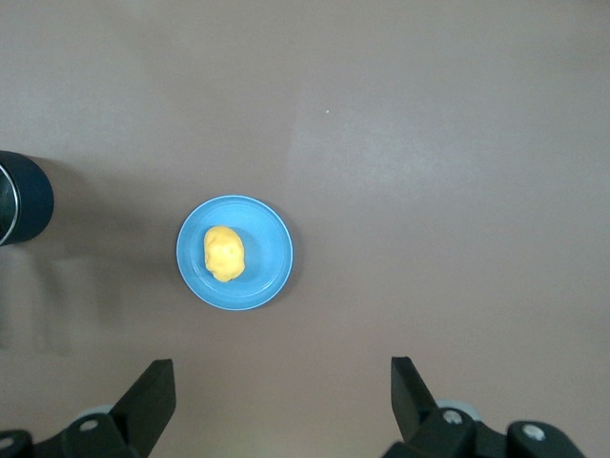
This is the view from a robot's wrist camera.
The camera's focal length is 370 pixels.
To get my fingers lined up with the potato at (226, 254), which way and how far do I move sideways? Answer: left: 11.4cm
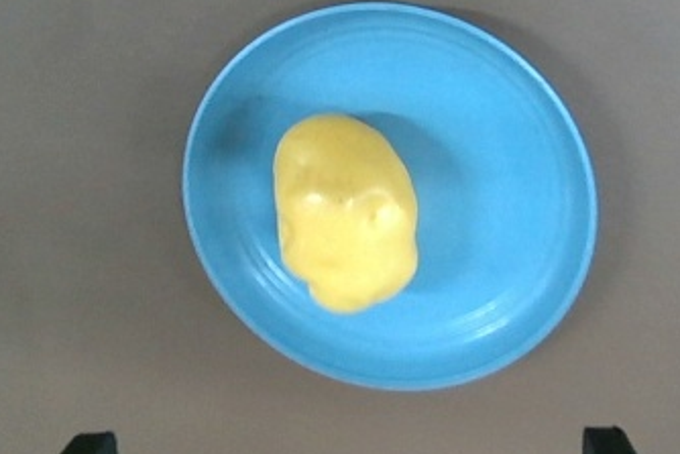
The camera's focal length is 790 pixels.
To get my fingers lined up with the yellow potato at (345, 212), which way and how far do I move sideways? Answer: left: 1.3cm
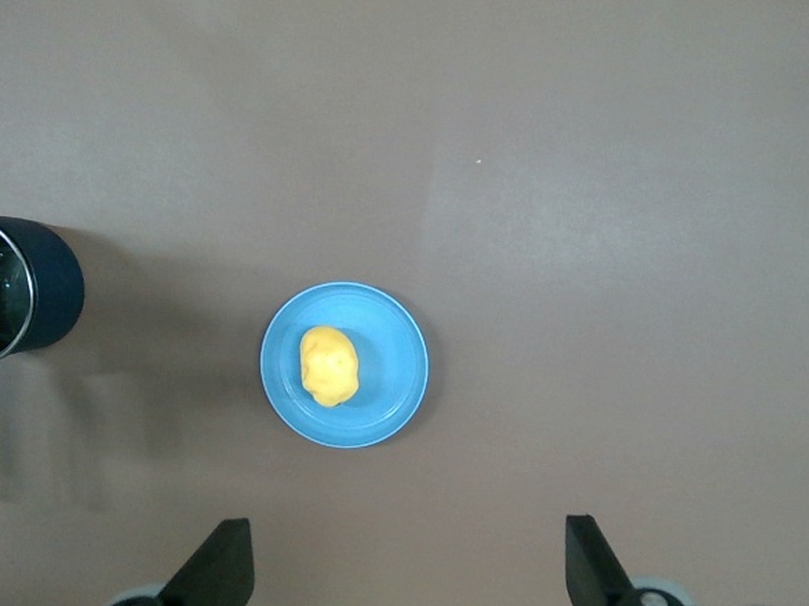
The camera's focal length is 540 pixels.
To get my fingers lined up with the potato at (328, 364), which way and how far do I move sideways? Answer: left: 11.2cm
